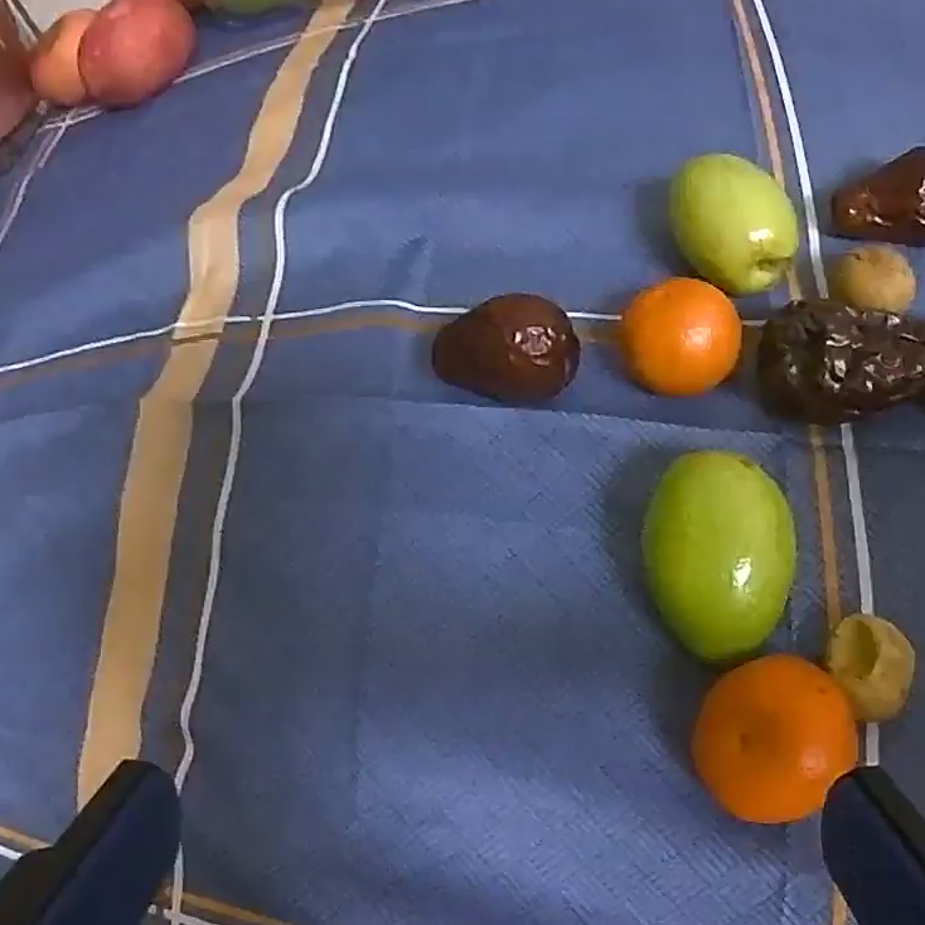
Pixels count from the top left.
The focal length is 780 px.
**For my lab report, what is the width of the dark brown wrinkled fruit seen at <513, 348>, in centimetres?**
3.1 cm, roughly.

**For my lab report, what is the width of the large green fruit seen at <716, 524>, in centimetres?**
3.6 cm, roughly.

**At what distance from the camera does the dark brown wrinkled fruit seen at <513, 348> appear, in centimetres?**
Maybe 21.2 cm.

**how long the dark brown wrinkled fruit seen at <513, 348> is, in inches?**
Around 1.7 in long.

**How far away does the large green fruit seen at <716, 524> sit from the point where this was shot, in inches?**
Its depth is about 6.9 in.

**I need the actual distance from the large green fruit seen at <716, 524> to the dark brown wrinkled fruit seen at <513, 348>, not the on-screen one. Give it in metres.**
Around 0.078 m.

